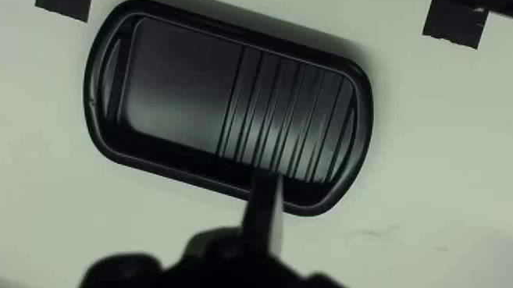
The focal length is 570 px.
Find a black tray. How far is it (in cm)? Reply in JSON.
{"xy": [219, 101], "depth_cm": 53.3}
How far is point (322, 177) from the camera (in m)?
0.542
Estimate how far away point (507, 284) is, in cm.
56.8
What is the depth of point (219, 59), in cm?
52.2
